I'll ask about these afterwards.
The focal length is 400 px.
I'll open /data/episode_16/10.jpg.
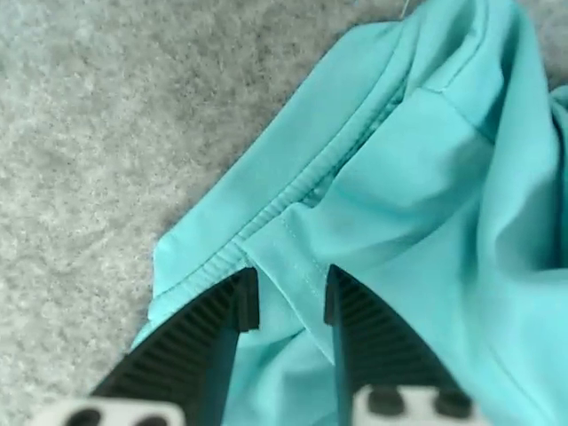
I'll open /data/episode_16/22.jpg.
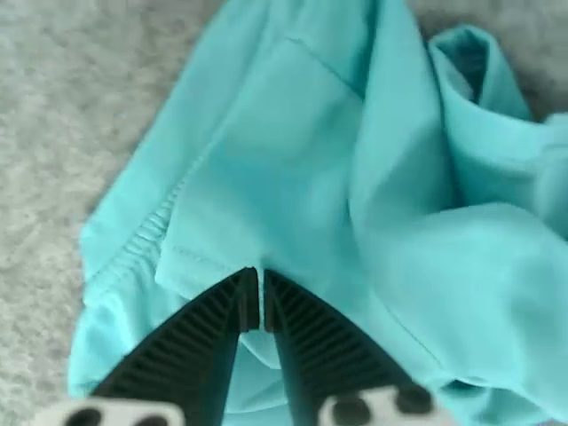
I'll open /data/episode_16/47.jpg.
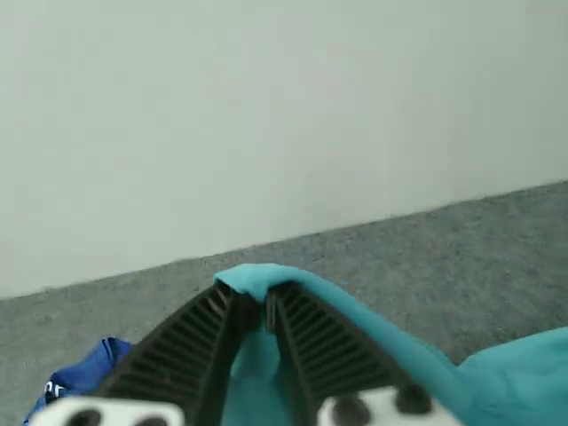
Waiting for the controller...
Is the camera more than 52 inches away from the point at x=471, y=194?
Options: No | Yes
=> No
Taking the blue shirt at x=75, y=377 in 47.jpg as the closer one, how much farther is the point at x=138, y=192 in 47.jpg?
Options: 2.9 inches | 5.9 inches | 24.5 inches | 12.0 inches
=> 2.9 inches
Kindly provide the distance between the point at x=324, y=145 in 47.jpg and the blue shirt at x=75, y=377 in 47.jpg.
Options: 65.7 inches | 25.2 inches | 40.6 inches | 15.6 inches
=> 15.6 inches
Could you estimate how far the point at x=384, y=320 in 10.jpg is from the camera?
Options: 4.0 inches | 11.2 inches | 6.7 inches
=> 4.0 inches
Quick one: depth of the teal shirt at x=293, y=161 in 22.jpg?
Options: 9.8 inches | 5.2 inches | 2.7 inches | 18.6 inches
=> 5.2 inches
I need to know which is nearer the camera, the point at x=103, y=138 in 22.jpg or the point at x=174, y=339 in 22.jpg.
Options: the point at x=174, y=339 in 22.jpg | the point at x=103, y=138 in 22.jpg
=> the point at x=174, y=339 in 22.jpg
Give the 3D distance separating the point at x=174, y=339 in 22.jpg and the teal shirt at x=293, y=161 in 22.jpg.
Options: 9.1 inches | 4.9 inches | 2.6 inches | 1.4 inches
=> 2.6 inches
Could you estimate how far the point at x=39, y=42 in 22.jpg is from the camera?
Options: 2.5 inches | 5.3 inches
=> 5.3 inches
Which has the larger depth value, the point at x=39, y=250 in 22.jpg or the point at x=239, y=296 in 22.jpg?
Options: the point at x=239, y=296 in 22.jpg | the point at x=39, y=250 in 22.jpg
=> the point at x=39, y=250 in 22.jpg
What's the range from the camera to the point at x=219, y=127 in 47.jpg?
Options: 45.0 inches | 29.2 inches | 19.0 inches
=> 19.0 inches
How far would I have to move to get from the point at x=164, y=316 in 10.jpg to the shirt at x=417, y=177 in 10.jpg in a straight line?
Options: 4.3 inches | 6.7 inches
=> 4.3 inches
